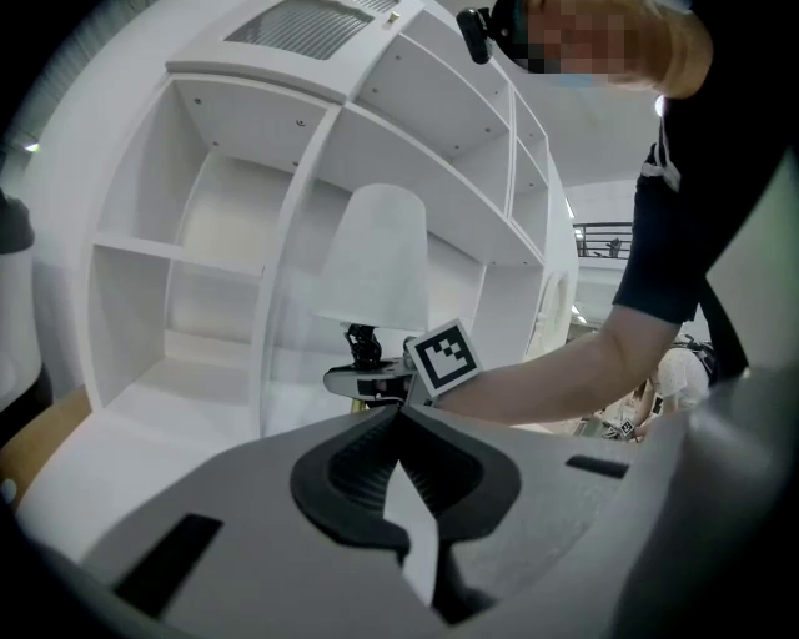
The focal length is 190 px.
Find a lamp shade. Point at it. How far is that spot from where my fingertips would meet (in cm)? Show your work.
Where the fingertips would meet: at (412, 404), depth ≈ 11.0 cm
Lamp shade: at (376, 255), depth ≈ 18.7 cm
Ahead = object depth - fingertip depth = 18.7 - 11.0 = 7.7 cm
Right of the fingertips ≈ -3.2 cm
Down from the fingertips ≈ -11.8 cm
Distance = √(ahead² + right² + down²) = √(7.7² + (-3.2)² + (-11.8)²) = 14.4 cm
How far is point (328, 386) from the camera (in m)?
0.225
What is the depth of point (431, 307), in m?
0.628
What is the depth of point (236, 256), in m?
0.324
